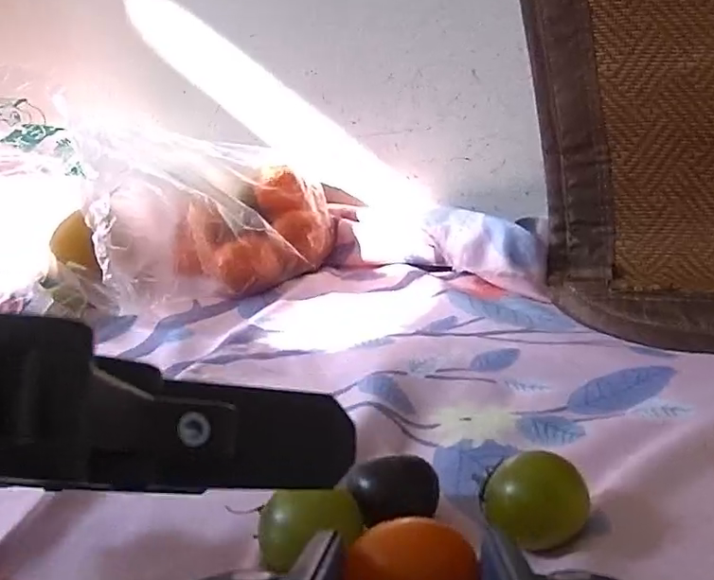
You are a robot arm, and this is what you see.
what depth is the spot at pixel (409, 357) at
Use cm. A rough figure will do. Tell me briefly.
Around 29 cm.

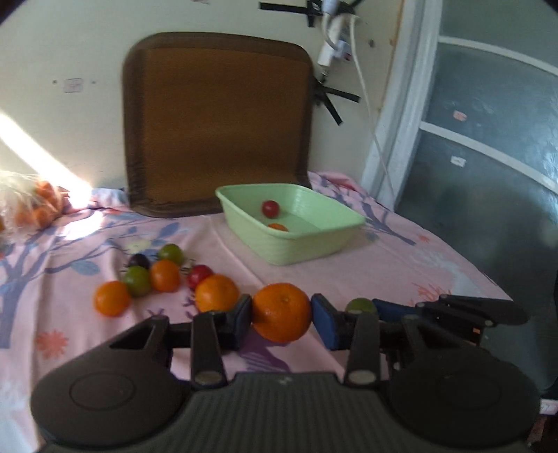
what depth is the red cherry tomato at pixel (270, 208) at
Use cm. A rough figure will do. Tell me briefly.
Around 42 cm.

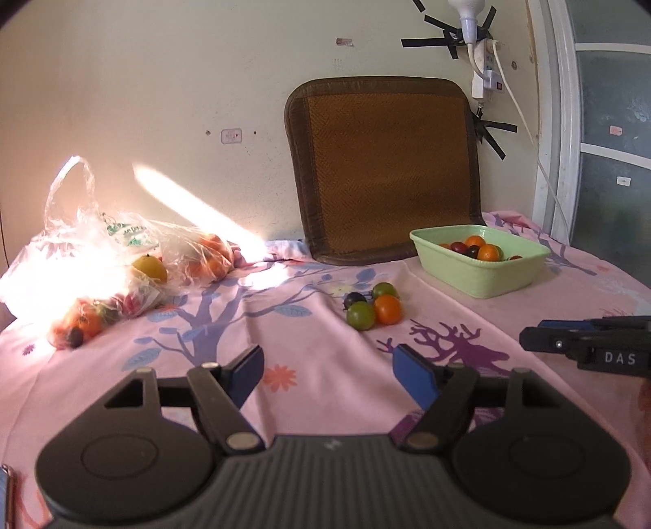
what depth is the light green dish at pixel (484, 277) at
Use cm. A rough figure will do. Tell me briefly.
Around 32 cm.

